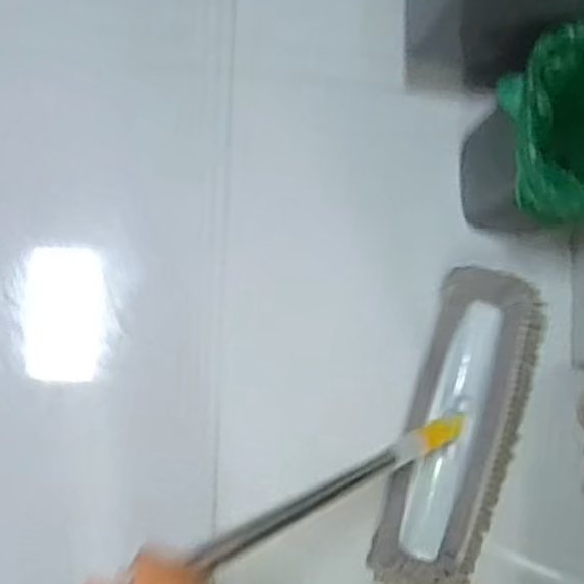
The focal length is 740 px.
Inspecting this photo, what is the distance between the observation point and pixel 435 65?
114.9 cm

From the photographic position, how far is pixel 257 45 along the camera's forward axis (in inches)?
44.33

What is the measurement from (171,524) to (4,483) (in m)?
0.276

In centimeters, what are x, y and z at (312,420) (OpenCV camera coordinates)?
(3.0, 19.2, 108.4)

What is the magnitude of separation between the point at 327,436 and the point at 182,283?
31.6 centimetres

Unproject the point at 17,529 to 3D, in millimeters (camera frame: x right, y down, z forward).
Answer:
(-417, 361, 1079)

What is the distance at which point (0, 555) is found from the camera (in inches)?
41.93

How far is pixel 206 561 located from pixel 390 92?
0.816m

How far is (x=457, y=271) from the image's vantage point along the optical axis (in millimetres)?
1137

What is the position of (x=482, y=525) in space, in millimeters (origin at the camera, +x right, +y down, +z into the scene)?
(282, 346, 1074)

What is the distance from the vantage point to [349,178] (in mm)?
1146

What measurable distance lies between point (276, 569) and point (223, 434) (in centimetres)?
21.3

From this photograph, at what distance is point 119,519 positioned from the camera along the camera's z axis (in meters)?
1.067

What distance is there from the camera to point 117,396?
1121 millimetres

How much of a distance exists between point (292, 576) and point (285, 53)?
77.3 cm

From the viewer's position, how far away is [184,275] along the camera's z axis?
111.3 centimetres

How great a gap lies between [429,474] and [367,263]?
1.080ft

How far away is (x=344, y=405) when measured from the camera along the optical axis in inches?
43.07
